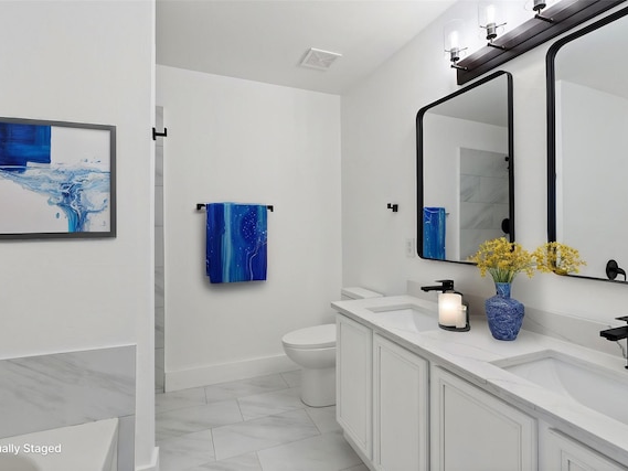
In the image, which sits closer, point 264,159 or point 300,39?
point 300,39

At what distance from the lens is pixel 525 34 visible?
139 cm

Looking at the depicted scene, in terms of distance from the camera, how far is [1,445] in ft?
3.94

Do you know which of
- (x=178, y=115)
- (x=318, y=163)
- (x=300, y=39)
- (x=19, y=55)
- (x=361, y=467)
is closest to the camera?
(x=19, y=55)

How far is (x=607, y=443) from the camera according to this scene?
2.24 feet

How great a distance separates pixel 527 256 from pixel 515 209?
0.30 m

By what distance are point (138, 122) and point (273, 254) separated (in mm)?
1643

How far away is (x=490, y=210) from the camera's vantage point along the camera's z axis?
1.64 metres

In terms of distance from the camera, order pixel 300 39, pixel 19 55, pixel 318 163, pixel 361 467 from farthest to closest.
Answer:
pixel 318 163 > pixel 300 39 > pixel 361 467 > pixel 19 55

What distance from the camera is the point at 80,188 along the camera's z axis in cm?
135

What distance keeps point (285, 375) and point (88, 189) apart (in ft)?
7.00

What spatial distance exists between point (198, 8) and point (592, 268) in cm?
228

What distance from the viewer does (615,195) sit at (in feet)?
3.82

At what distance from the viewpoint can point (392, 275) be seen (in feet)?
7.72

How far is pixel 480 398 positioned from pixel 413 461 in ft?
1.55

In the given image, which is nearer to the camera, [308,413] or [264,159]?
[308,413]

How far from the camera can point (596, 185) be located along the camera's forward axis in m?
1.21

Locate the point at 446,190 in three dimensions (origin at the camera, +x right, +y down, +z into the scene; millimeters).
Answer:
(765, -261, 1909)

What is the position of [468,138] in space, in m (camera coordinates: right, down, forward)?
(0.83, -0.52, 1.78)

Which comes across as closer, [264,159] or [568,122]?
[568,122]

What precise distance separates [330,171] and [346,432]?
2.12 m

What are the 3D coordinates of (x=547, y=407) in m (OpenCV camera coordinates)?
(0.57, 0.42, 0.81)

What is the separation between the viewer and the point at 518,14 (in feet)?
4.80
